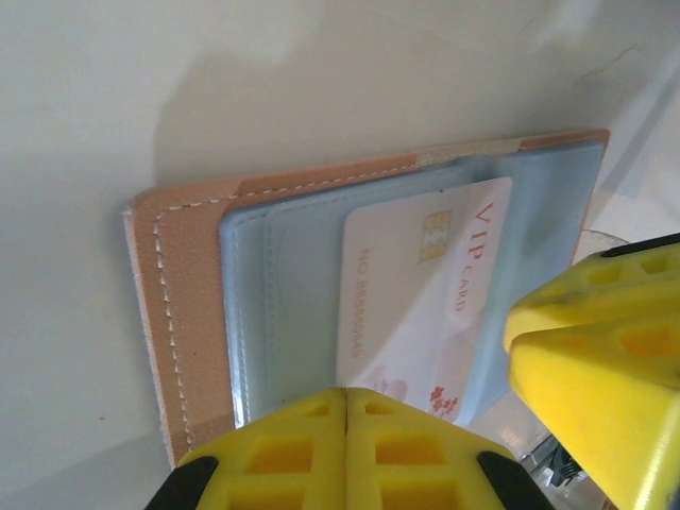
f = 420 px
Question: Distance of pixel (374, 223) from the lens? No need to be exact.
Answer: 82 mm

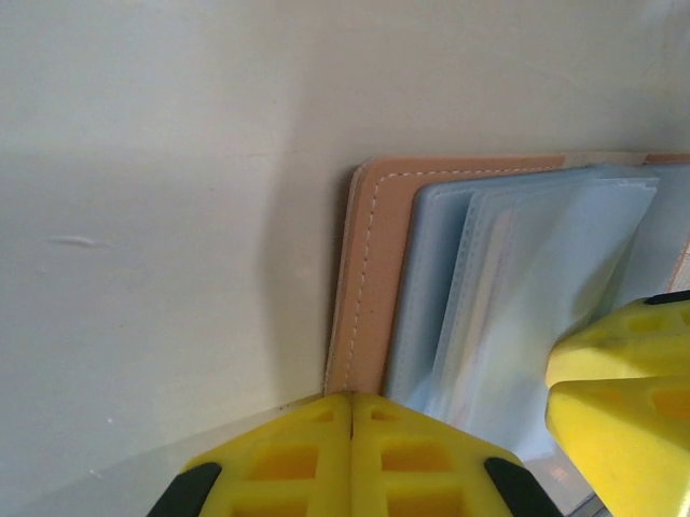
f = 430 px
Question: Distance of pixel (86, 399) from the lens? No need to be exact.
Answer: 62 mm

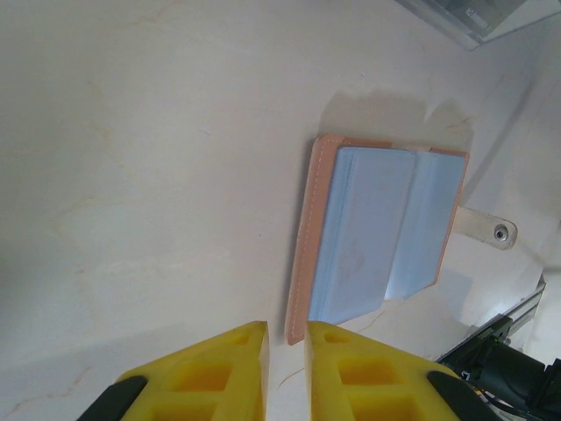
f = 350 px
Question: Distance of pixel (458, 313) from the lens? No need to be exact.
Answer: 347 mm

